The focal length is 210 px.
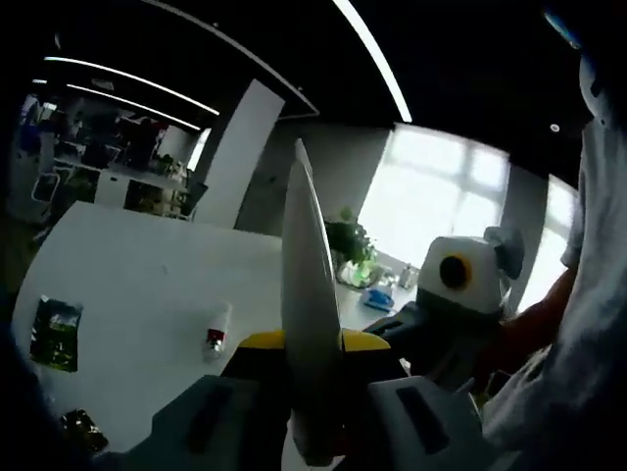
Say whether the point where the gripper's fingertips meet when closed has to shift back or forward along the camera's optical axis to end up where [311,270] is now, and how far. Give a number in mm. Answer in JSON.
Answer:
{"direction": "back", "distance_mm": 30}

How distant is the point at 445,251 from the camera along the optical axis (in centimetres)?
12.5

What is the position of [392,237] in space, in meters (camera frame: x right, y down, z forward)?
(0.906, 0.032, 2.400)

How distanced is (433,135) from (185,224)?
2.889 m

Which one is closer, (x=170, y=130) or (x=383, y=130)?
(x=383, y=130)

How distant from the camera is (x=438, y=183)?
2178mm

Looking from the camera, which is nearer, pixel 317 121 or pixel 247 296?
pixel 247 296

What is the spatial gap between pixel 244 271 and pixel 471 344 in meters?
0.733

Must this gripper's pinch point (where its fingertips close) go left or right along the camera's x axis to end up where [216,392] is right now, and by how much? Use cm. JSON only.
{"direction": "left", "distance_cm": 3.1}

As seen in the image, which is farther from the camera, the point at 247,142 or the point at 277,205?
the point at 277,205

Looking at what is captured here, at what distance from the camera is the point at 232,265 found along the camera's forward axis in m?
0.724

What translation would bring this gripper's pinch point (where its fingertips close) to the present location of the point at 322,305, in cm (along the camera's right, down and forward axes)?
(0.5, -1.9, -3.6)

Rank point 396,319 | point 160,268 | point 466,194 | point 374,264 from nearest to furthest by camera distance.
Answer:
point 396,319
point 160,268
point 374,264
point 466,194

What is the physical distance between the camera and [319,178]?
302.4 centimetres

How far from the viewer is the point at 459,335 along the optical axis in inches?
4.38

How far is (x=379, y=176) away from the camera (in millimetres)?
2594

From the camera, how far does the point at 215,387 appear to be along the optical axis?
51 mm

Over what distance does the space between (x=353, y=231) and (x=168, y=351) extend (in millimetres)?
1031

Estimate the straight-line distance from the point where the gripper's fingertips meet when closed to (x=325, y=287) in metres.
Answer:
0.043

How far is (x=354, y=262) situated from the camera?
1.128 metres

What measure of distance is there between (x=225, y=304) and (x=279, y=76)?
119.23 inches

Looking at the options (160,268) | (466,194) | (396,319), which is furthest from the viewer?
(466,194)

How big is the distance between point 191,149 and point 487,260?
6498 mm

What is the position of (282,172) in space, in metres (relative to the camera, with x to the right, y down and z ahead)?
(-0.586, -1.065, 3.378)

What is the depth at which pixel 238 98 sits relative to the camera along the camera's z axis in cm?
237.6

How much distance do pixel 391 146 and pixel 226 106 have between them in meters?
2.527

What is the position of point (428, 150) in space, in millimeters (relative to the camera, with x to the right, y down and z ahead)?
(1450, -1101, 2270)
